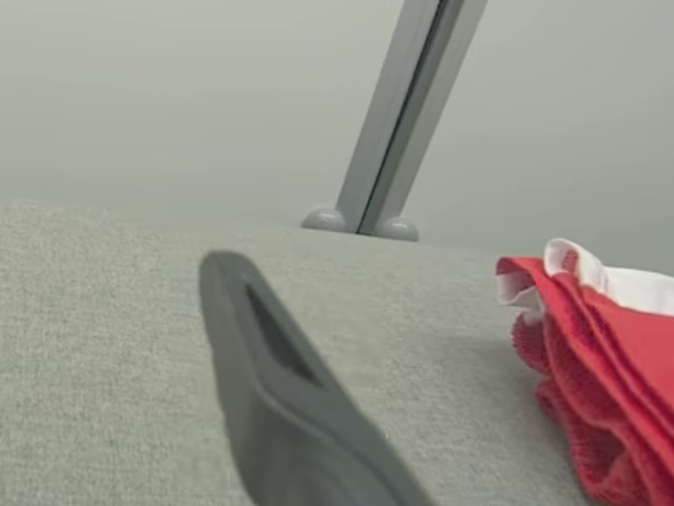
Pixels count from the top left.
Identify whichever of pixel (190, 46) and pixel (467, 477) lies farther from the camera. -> Comparing how far pixel (190, 46) and pixel (467, 477) are from the camera, the farther is pixel (190, 46).
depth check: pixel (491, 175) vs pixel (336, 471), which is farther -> Between pixel (491, 175) and pixel (336, 471), the one lying at greater depth is pixel (491, 175).
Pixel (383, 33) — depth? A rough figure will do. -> The photo places pixel (383, 33) at a depth of 726 millimetres.
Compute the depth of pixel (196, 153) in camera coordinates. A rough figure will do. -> Measured from the camera, pixel (196, 153) is 736 millimetres away.
